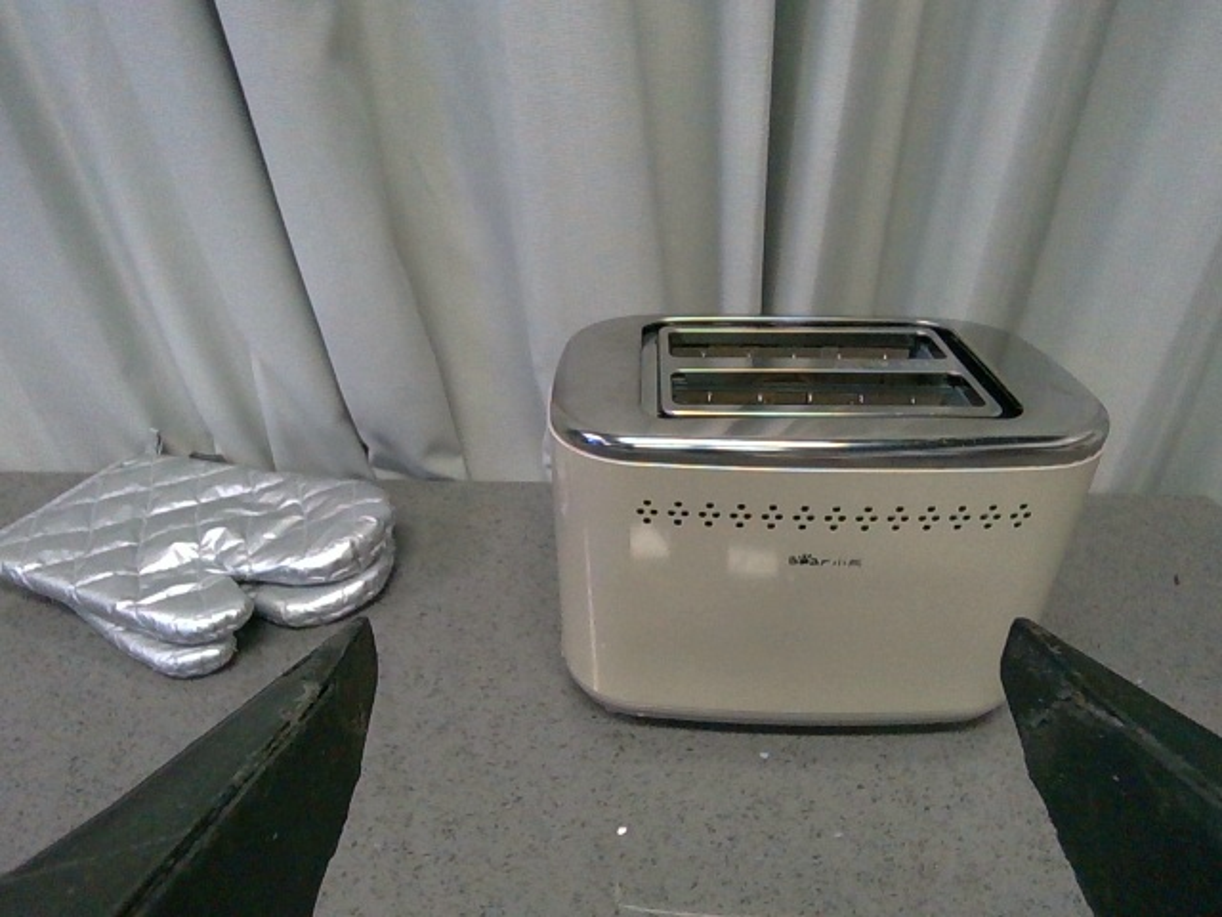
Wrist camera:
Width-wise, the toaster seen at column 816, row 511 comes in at 23.6 centimeters.
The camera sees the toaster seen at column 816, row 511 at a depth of 32.7 centimeters.
